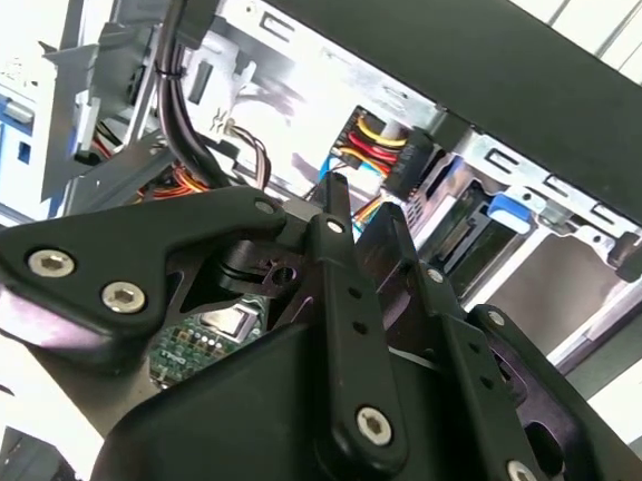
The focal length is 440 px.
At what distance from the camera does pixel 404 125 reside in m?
0.160

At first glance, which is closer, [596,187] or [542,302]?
[596,187]

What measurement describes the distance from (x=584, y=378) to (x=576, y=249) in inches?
3.21

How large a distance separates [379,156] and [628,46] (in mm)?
241

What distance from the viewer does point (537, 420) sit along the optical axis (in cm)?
10.1

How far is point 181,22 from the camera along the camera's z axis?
0.491 feet

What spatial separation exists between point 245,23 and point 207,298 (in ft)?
0.317

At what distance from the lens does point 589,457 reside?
0.279 feet

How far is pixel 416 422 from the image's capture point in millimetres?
77

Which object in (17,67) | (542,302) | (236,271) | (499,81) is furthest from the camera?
(542,302)

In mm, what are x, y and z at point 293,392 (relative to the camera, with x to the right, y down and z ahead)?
(-4, 25, 71)

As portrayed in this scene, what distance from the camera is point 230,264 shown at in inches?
4.20

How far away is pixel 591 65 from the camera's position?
136mm

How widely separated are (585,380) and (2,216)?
0.274 metres

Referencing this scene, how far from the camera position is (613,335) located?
184 millimetres

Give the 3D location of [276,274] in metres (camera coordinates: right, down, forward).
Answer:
(-0.011, 0.009, 0.114)

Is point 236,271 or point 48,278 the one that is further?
point 236,271

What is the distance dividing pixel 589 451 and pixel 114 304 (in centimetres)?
9.2

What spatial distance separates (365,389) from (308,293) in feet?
0.105

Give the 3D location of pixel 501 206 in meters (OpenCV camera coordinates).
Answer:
(0.073, -0.014, 0.176)

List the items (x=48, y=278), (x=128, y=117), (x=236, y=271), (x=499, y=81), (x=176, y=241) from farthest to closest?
(x=128, y=117) → (x=499, y=81) → (x=236, y=271) → (x=176, y=241) → (x=48, y=278)

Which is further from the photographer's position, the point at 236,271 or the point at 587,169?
the point at 587,169

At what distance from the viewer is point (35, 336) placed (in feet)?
0.214
